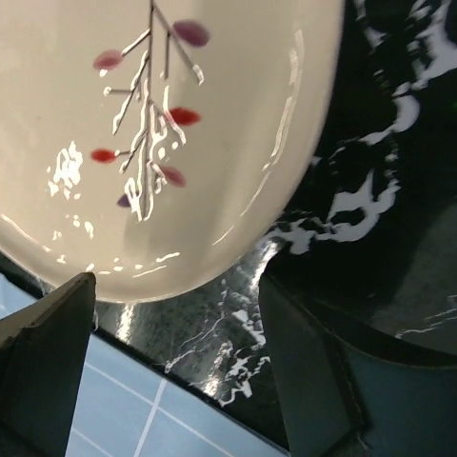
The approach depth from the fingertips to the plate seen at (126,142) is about 4.0 cm.
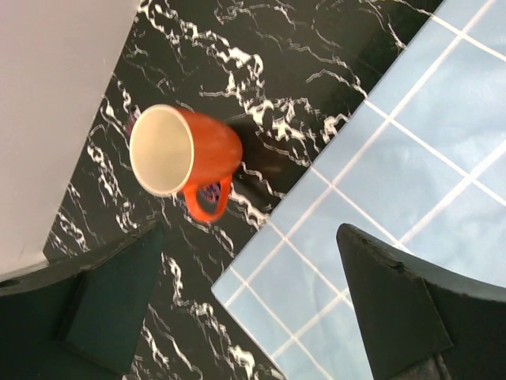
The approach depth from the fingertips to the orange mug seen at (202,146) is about 13.0 cm.
